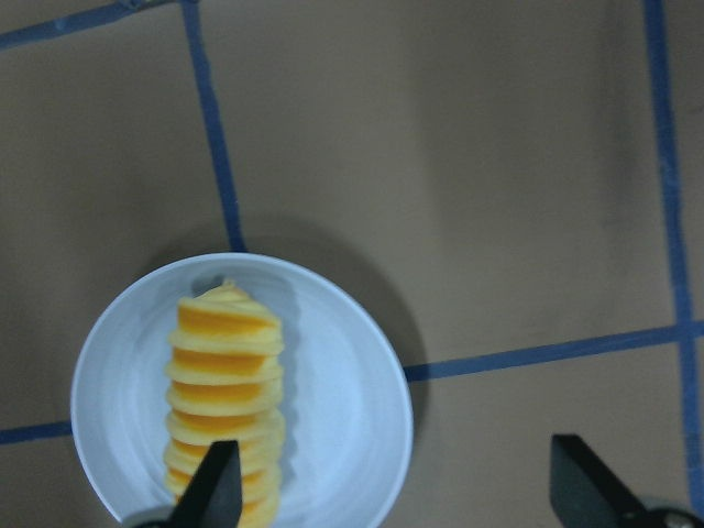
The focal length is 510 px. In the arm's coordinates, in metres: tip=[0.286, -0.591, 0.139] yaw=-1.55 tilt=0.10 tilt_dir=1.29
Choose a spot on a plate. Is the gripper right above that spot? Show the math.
Plate: at (345, 406)
Where the gripper would land: (397, 340)
Error right in the image ≈ -0.033 m
Error up in the image ≈ -0.041 m
Image right, in the arm's axes = (cos(yaw), sin(yaw)) = (cos(-1.55), sin(-1.55)) = (0.021, -1.000)
Image up, in the arm's axes = (-sin(yaw), cos(yaw)) = (1.000, 0.021)
Move = error right × image right + error up × image up = -0.033 × (0.021, -1.000) + (-0.041) × (1.000, 0.021) = (-0.042, 0.032) m
Target = tip + move = (0.286, -0.591) + (-0.042, 0.032) = (0.244, -0.559) m
Length of the move = √((-0.042)² + 0.032²) = 0.053 m
Lined up (within 0.02 m)? 0.053 ≥ 0.02, so no
